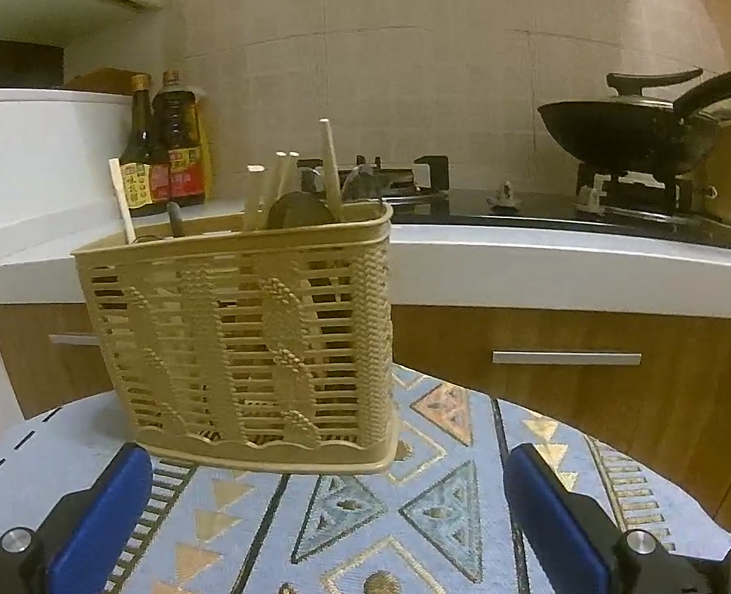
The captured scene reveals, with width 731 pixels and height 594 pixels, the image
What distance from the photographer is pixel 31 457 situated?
0.245 meters

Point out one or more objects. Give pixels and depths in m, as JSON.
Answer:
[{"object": "black wok", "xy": [630, 127], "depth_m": 0.471}]

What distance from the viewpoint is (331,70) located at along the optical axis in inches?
32.80

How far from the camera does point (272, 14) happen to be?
0.803 m

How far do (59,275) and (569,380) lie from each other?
0.518 m

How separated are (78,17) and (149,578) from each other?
1.092 m

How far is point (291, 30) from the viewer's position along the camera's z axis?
81.1 centimetres

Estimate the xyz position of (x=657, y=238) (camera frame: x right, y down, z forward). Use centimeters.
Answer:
(30.3, -6.6, 37.6)

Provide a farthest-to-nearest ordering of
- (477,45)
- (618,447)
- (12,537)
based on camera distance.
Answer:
(477,45) > (618,447) > (12,537)

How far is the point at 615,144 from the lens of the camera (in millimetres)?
512

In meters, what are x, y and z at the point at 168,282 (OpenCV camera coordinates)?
(-0.102, -0.009, 0.211)

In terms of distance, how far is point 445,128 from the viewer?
0.845 meters

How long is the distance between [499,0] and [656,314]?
2.508ft

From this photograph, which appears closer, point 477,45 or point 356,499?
point 356,499

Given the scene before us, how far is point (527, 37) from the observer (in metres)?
0.756

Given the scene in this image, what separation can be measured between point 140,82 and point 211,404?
70.2cm

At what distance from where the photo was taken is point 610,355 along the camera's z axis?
1.108 feet
